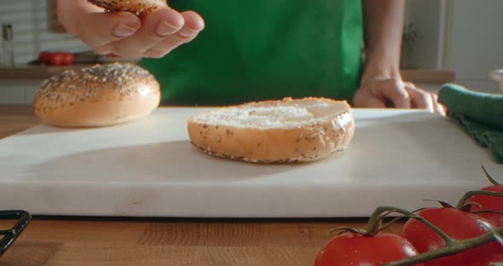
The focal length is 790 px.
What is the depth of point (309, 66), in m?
0.727
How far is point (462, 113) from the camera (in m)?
0.558
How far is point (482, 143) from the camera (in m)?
0.520
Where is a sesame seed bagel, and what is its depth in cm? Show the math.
Location: (274, 130)
Opposite edges: (189, 135), (353, 126)
Size in pixels = sqrt((353 - 189)**2 + (135 - 126)**2) = 164 px
Real size ~ 10.3 cm
Depth = focal length * real size / size in pixels = 790 * 10.3 / 164 = 49.6 cm
